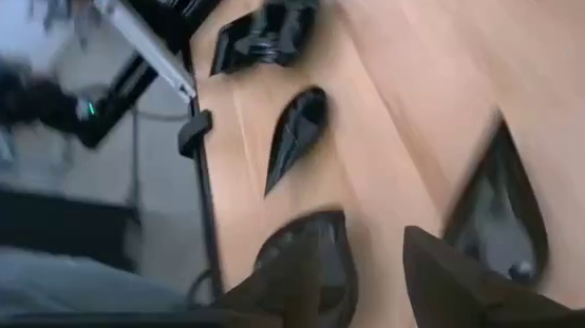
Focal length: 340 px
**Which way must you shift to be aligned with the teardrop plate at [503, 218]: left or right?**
Right!

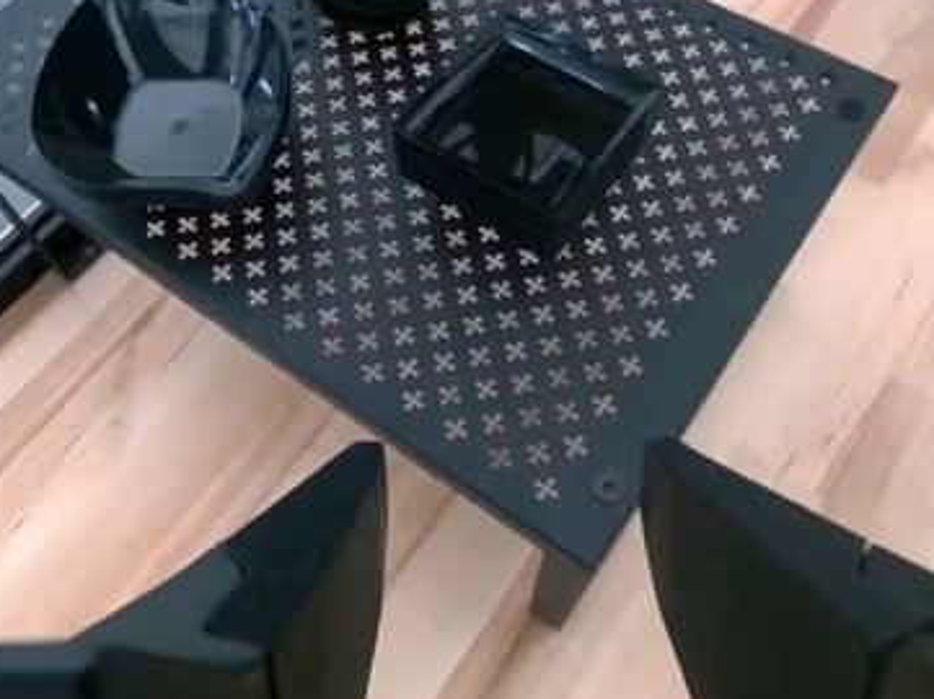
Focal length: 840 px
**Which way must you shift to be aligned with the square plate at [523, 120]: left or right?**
Right!

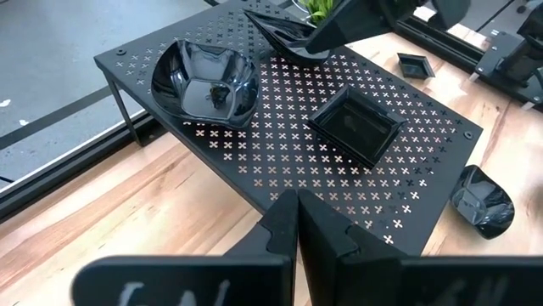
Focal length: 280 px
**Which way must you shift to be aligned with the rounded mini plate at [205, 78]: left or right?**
Left!

